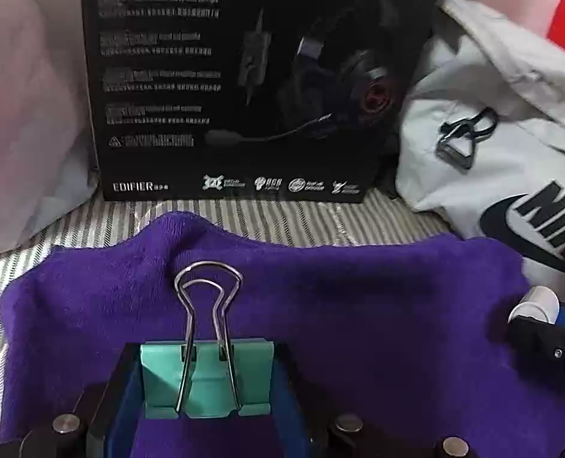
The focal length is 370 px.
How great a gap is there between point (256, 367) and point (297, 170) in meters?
0.18

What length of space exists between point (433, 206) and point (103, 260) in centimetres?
25.0

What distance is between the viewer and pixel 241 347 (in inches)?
4.07

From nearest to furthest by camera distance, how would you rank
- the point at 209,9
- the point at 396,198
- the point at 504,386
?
the point at 209,9 → the point at 504,386 → the point at 396,198

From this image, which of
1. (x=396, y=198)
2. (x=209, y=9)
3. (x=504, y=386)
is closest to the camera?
(x=209, y=9)

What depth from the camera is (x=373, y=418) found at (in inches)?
6.92

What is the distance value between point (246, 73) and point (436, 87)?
5.70 inches

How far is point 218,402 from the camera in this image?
0.10 metres

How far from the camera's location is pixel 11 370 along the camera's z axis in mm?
120

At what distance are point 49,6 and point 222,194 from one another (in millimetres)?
177

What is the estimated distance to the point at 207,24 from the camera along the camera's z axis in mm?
176

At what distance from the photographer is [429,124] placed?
0.874 feet

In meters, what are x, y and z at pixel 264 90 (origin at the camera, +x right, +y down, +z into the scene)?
(-0.008, -0.085, 0.215)

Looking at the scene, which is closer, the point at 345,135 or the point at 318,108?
the point at 318,108

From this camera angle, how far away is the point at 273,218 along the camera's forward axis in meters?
0.27

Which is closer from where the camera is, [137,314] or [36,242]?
[137,314]

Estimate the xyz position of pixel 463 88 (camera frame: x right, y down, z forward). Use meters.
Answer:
(0.138, -0.104, 0.236)

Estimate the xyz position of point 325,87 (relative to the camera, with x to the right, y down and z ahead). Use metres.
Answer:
(0.030, -0.090, 0.223)

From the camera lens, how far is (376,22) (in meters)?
0.20

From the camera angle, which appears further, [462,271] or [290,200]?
[290,200]

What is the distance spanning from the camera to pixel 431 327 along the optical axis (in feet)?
0.75

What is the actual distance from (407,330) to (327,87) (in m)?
0.16

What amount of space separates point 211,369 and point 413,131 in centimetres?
24.6
